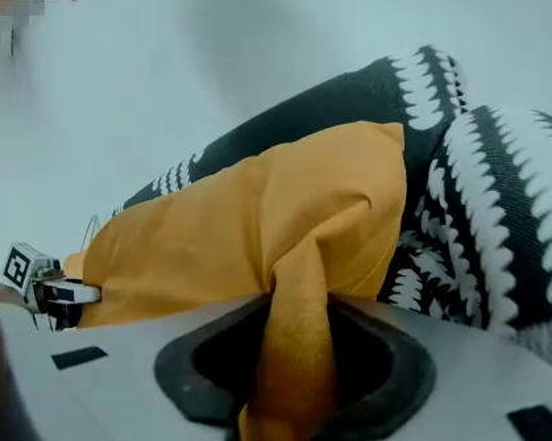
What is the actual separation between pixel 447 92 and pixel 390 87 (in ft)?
0.26

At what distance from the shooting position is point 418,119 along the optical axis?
202 mm

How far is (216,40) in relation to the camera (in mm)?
301

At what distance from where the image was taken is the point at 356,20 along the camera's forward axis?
7.91 inches

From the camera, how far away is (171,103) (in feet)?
1.44

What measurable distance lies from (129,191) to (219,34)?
0.81 m

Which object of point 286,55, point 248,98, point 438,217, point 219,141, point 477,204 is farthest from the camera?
point 219,141

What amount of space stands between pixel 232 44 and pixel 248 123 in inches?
6.50

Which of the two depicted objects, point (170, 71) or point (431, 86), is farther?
point (170, 71)

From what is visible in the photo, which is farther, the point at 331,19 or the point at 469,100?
the point at 331,19

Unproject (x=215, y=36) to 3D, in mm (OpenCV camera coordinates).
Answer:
(-135, -364, 296)

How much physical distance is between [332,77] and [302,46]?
0.251ft

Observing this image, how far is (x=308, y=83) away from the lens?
299 mm

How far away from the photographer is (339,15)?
20.5 cm

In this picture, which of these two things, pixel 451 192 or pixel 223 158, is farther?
pixel 223 158

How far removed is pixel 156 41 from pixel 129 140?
1.242 ft

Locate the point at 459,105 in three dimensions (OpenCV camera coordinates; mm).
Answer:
(239, -145, 169)

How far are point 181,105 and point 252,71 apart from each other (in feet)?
0.74

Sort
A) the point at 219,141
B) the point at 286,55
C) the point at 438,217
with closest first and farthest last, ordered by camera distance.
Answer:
1. the point at 438,217
2. the point at 286,55
3. the point at 219,141

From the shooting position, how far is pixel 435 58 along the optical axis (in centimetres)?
16.3

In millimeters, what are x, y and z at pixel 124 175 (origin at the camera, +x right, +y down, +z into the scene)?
(-674, -176, 766)

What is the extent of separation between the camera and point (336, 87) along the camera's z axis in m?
0.26

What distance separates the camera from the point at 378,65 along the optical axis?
212mm
